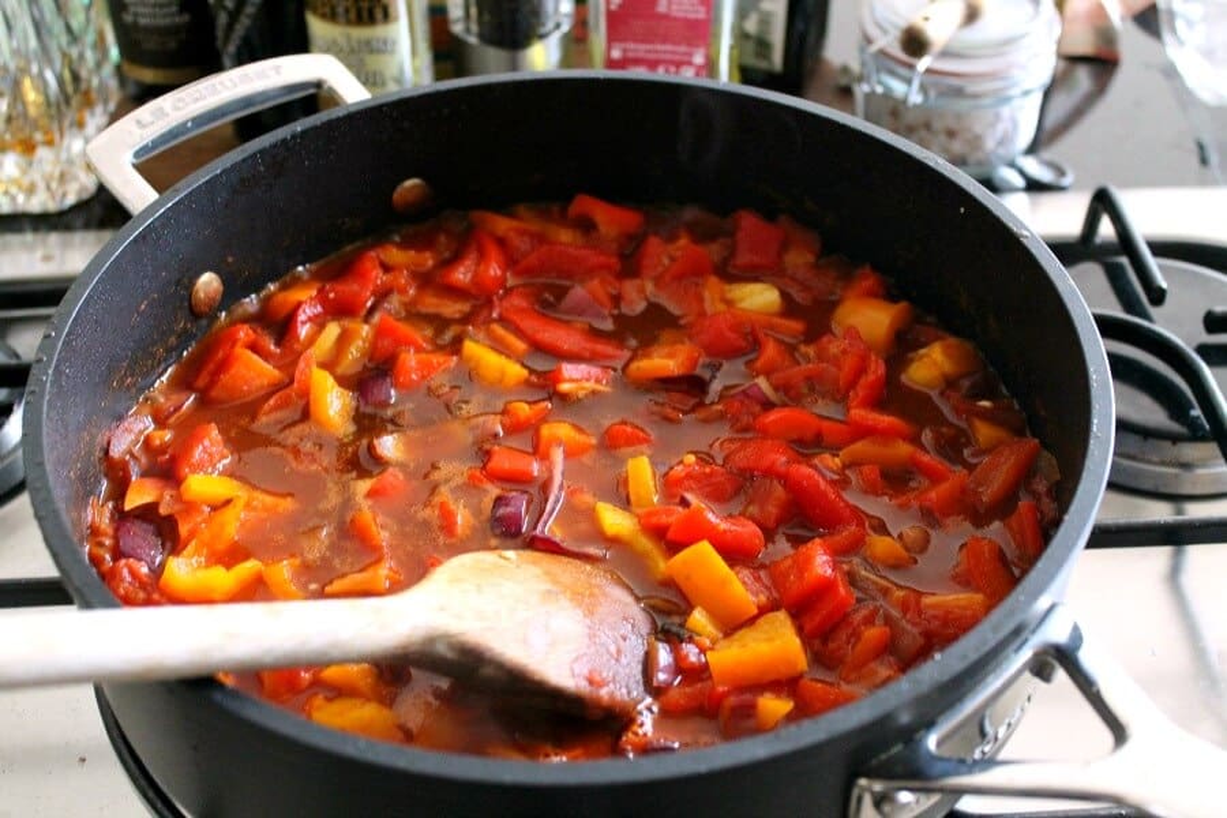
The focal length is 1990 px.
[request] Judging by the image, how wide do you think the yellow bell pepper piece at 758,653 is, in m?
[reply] 0.016 meters
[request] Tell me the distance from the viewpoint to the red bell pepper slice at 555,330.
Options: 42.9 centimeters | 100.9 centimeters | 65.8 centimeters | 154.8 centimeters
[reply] 65.8 centimeters
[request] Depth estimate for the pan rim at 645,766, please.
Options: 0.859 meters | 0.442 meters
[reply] 0.442 meters
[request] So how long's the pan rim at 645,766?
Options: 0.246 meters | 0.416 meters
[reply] 0.246 meters
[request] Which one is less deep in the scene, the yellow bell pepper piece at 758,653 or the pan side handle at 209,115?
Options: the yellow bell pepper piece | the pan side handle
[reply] the yellow bell pepper piece
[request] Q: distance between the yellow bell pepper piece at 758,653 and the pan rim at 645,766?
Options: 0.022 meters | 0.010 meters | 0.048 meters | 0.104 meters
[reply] 0.104 meters
